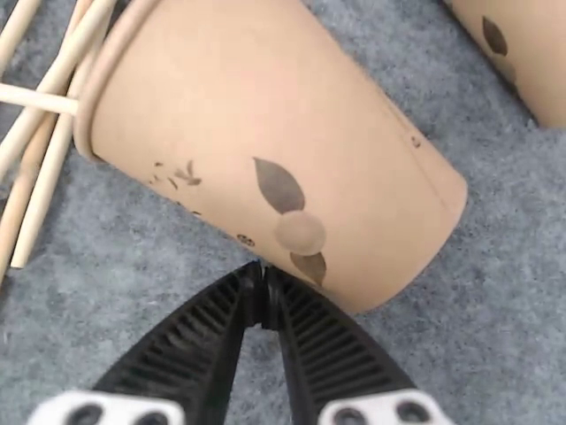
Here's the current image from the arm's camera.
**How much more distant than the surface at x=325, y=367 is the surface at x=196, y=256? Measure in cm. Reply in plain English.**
Estimated 5.6 cm.

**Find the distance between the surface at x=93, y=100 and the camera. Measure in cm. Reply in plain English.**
It's 9.5 cm away.

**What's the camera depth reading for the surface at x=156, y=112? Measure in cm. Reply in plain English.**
It's 9.9 cm away.

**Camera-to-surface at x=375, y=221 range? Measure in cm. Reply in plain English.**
10.9 cm.

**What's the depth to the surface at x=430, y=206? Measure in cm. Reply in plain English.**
It's about 11.1 cm away.

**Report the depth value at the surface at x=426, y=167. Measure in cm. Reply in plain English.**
Approximately 11.2 cm.

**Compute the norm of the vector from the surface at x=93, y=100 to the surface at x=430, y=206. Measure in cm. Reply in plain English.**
It comes to 9.1 cm.

